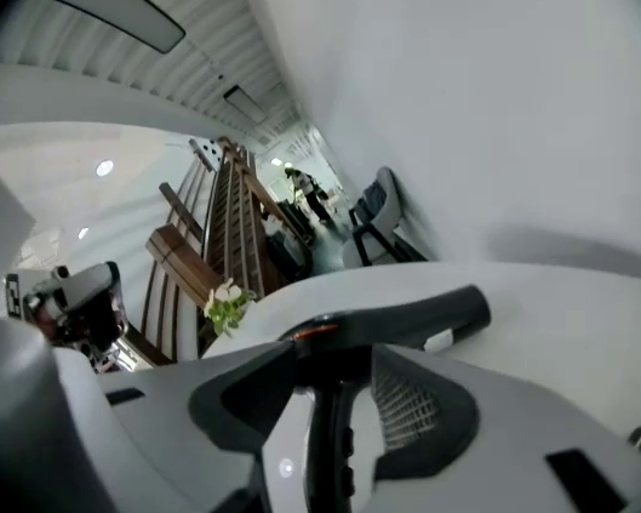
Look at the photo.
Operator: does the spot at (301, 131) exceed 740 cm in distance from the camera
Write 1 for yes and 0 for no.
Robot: 0
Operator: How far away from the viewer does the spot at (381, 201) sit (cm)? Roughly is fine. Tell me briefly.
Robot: The spot at (381, 201) sits 116 cm from the camera.
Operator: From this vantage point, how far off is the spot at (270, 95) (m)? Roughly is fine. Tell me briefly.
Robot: The spot at (270, 95) has a depth from the camera of 2.41 m.
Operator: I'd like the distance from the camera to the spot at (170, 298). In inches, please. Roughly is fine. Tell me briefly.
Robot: Looking through the camera, the spot at (170, 298) is about 77 in away.
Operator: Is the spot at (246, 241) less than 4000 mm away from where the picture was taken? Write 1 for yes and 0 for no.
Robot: 1
